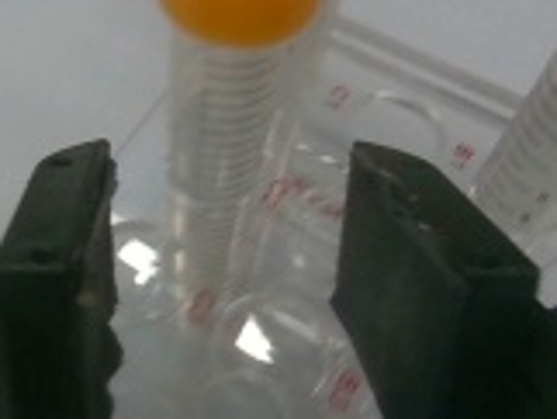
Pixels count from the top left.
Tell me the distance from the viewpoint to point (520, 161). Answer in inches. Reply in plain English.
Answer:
It's roughly 4.9in from the lens.
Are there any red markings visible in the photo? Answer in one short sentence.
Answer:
Yes, there are some red markings.
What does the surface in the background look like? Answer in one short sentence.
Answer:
It is a plain, pale grey or white surface.
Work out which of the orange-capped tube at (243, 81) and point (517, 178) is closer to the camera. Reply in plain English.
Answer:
That's the orange-capped tube at (243, 81).
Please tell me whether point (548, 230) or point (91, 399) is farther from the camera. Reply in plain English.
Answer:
Point (548, 230) is further.
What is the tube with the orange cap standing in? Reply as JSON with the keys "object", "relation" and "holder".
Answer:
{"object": "orange-capped tube", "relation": "in", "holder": "clear plastic rack"}
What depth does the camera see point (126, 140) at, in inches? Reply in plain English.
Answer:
8.4in, roughly.
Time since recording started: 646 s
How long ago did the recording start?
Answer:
646 s ago
